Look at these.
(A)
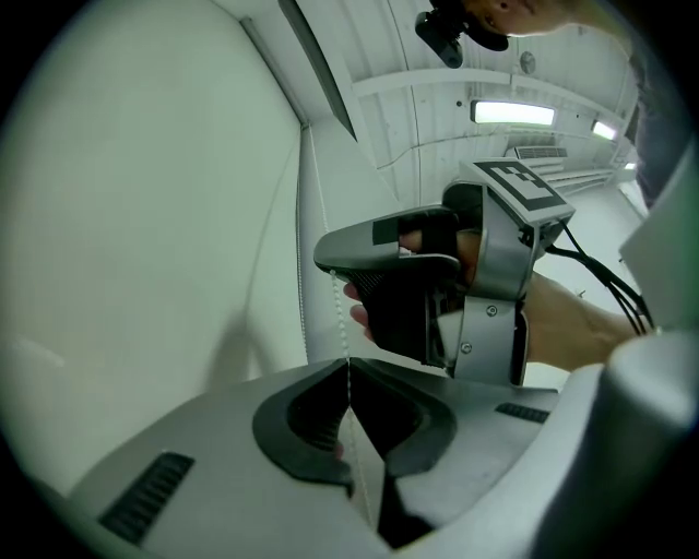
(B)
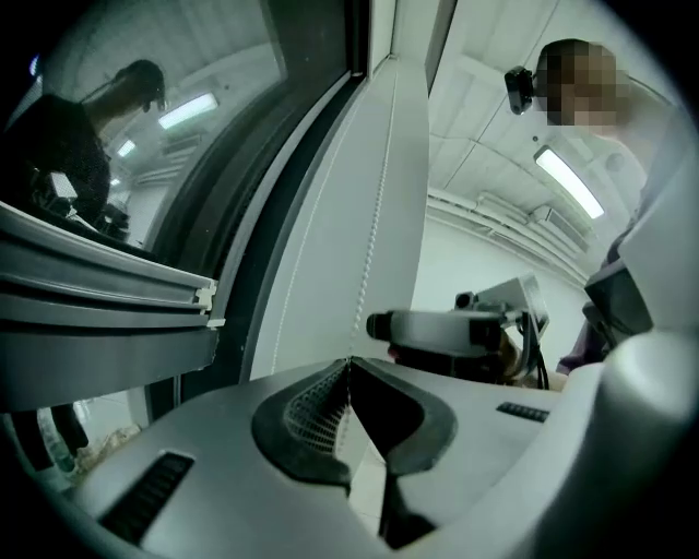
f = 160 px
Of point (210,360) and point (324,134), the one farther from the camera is point (324,134).
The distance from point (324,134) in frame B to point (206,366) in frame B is 50.4 cm.
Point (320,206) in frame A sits 37.9 cm from the camera.
